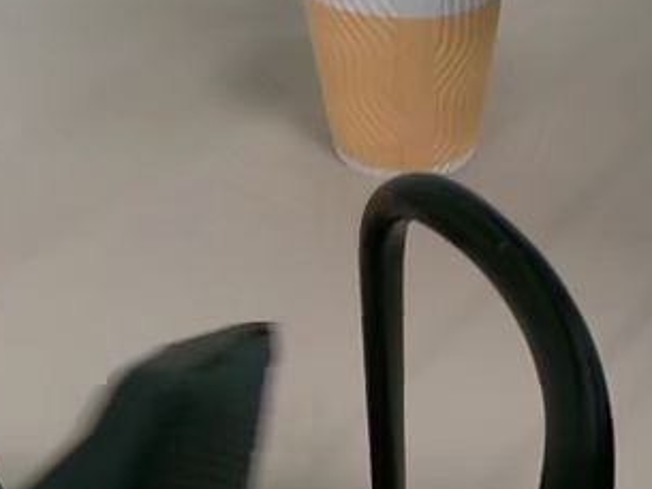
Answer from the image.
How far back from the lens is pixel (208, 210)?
Roughly 295 mm
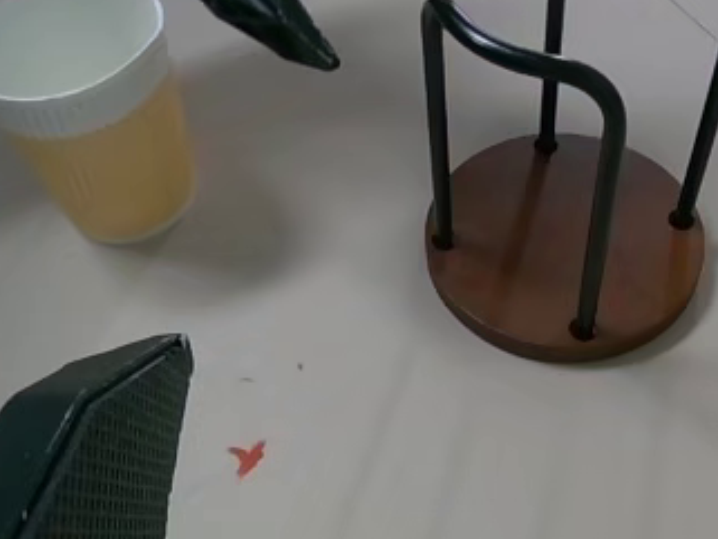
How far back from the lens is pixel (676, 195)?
Roughly 333 mm
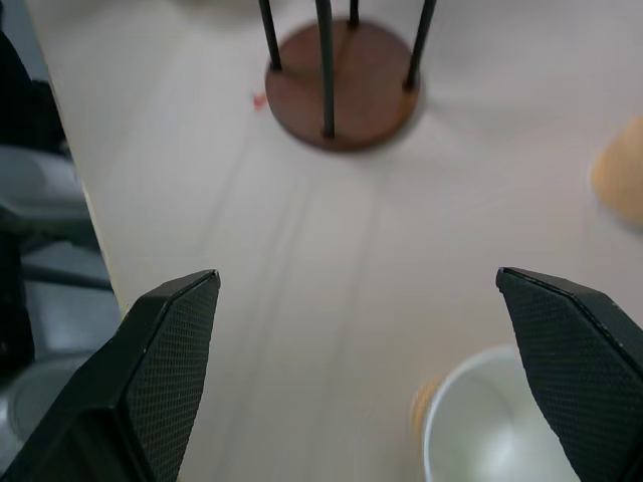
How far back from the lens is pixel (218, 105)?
Roughly 272 mm
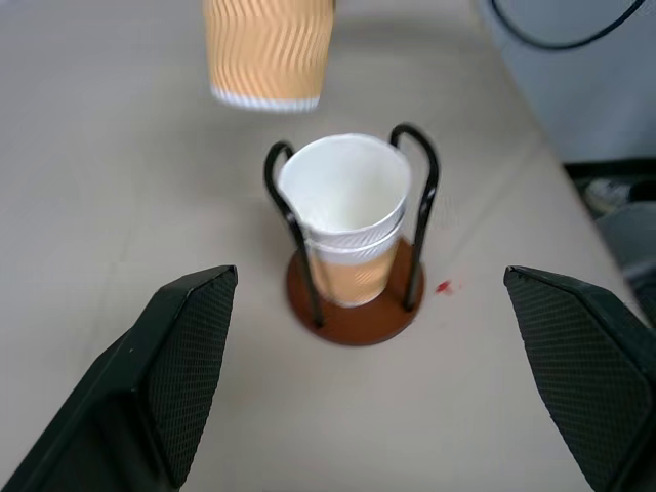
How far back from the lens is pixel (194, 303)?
Roughly 76 mm
